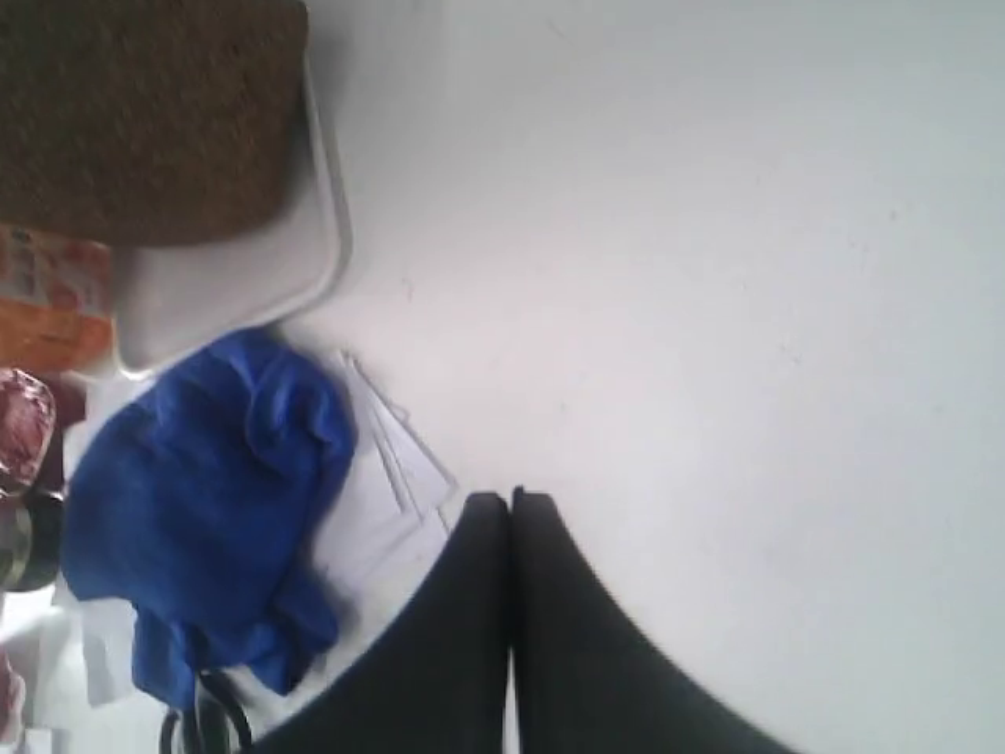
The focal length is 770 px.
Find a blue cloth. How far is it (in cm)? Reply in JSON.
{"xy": [200, 490], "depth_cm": 42.6}
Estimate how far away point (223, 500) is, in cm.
42.4
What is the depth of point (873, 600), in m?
0.303
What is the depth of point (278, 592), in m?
0.421
